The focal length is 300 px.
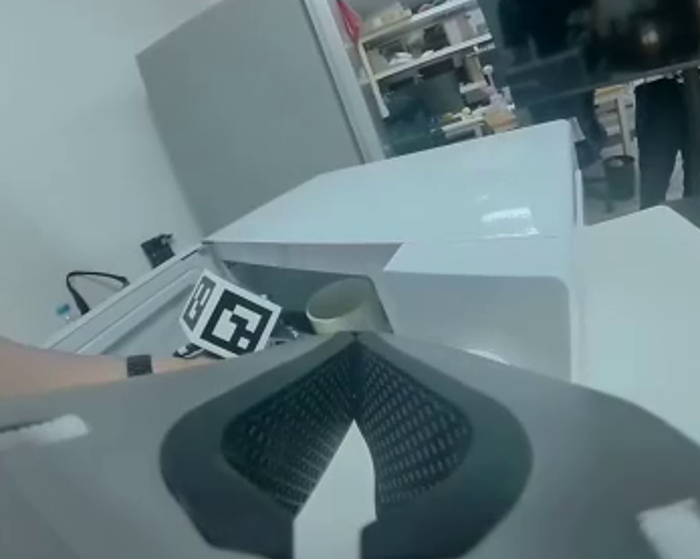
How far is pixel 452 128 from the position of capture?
2.32 meters

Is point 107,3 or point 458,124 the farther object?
point 458,124

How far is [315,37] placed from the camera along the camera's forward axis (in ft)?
1.68

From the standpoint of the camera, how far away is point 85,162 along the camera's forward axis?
601mm

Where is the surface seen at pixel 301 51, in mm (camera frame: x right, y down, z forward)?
(-114, -485, 532)

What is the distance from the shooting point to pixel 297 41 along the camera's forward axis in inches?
20.48

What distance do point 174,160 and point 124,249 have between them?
0.27m

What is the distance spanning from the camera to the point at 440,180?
270 millimetres

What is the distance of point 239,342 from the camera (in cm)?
28.2

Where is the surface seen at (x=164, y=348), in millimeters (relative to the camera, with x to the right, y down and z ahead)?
(-231, 97, 370)

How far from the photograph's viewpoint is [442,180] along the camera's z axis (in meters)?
0.27

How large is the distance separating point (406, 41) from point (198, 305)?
3709 millimetres

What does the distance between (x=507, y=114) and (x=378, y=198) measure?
7.591 ft

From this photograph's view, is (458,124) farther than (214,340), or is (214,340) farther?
(458,124)

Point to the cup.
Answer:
(341, 305)

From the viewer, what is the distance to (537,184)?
0.18 metres

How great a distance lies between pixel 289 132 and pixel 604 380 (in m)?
0.72

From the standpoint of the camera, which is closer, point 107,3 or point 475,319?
point 475,319
